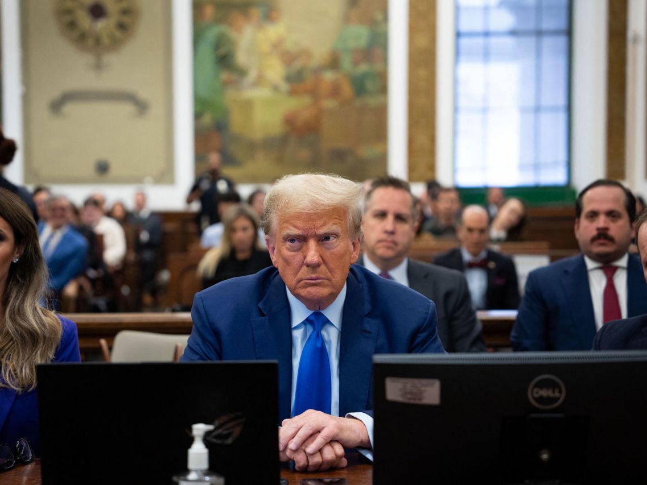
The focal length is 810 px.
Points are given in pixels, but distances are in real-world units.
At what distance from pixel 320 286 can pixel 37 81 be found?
13.5 m

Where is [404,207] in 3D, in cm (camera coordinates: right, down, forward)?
(43, -18, 428)

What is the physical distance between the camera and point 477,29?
14.7m

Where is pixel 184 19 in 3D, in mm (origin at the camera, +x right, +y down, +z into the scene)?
(-2494, -4006, 14500)

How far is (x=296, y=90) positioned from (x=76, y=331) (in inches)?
493

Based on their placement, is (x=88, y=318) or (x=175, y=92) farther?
(x=175, y=92)

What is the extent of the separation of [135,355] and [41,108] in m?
11.9

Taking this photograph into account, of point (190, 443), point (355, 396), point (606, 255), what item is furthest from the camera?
point (606, 255)

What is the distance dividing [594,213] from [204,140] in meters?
11.3

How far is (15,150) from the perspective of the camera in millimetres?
4982

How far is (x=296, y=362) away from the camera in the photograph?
236cm

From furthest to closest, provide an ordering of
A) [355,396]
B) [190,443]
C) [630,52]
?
[630,52], [355,396], [190,443]

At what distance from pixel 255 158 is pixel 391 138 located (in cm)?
249

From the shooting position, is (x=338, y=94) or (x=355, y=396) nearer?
(x=355, y=396)

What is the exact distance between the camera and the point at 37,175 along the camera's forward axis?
572 inches

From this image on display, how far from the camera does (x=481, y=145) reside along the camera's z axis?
14897mm

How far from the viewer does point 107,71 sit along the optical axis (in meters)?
14.6

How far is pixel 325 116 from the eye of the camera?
14.7 meters

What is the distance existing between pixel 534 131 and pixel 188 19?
6.58m

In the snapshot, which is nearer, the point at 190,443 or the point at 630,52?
the point at 190,443

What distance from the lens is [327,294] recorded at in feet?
7.51

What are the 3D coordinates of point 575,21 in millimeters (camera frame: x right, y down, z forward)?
(4494, -3956, 14570)

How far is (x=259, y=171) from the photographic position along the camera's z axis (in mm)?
14769
